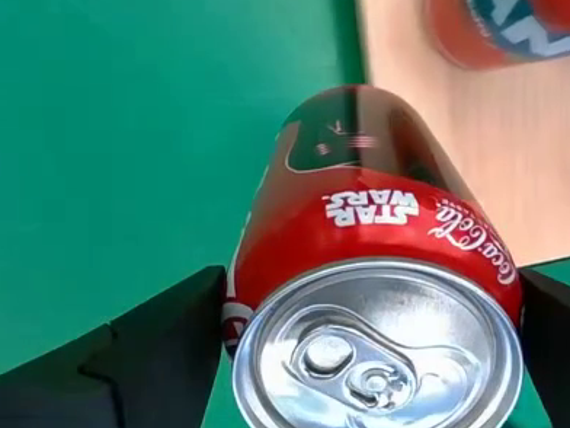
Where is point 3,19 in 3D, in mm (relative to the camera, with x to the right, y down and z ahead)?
(-154, -107, 269)

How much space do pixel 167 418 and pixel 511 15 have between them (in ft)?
0.587

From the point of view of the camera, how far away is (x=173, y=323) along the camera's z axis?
0.077m

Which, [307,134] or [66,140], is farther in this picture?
[66,140]

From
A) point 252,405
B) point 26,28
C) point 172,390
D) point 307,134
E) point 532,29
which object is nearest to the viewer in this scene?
point 172,390

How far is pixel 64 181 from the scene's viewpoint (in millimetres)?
290

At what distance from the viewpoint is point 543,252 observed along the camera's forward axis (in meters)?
0.278

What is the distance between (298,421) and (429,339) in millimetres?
33

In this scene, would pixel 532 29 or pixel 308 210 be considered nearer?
pixel 308 210

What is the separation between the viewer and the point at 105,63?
0.278m

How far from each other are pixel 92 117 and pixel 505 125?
24.0 centimetres

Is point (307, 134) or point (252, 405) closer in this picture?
point (252, 405)

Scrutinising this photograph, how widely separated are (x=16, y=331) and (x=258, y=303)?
0.270 metres

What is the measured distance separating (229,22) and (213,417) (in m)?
0.258

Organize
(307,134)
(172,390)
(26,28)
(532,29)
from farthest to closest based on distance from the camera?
(26,28)
(532,29)
(307,134)
(172,390)

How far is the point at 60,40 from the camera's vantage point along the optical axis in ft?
0.896

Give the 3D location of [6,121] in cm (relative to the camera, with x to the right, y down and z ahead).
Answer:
(-15.8, -5.3, 28.0)

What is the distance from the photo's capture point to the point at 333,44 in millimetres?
287

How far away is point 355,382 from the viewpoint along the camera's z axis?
9.6 centimetres

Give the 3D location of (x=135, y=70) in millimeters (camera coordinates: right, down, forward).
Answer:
(-86, -84, 280)

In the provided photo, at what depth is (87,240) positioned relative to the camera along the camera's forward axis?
0.978 feet

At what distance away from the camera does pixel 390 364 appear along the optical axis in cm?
9.4
